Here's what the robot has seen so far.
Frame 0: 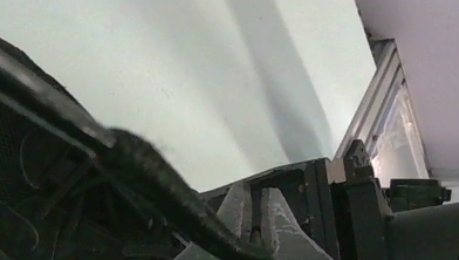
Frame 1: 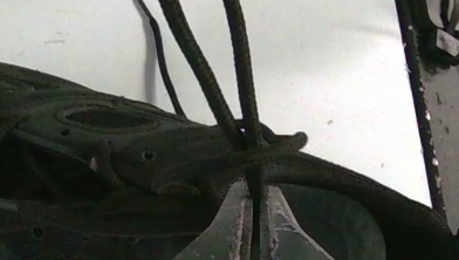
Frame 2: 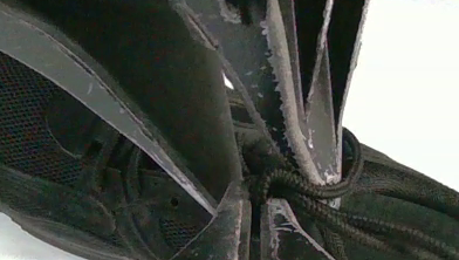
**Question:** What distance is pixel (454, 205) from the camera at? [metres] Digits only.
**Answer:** 0.202

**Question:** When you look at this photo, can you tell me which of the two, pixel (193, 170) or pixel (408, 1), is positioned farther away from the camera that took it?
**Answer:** pixel (408, 1)

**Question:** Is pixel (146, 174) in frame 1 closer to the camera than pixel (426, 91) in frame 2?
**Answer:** Yes.

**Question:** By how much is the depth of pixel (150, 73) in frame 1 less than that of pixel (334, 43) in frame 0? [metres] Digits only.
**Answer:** 0.344

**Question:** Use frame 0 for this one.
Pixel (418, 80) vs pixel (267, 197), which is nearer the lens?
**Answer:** pixel (267, 197)

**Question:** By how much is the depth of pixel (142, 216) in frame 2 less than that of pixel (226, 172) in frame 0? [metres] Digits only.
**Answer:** 0.264

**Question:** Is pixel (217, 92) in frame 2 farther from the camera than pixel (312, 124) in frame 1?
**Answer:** No.

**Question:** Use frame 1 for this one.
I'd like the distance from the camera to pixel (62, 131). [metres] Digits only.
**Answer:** 0.173

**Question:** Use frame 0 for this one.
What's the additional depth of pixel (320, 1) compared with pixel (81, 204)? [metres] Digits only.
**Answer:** 0.360

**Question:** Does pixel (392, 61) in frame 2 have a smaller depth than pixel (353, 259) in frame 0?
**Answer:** No.

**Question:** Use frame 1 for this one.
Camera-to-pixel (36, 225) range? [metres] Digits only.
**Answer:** 0.161

